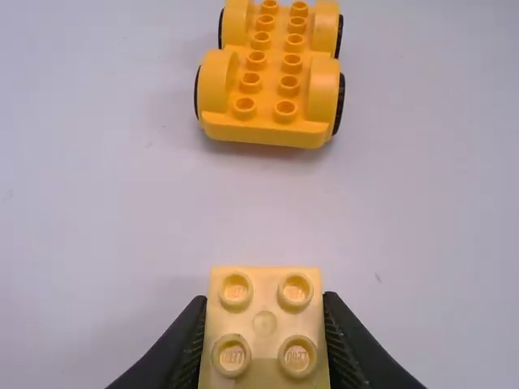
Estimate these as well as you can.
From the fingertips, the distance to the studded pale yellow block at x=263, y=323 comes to 0.9 cm.
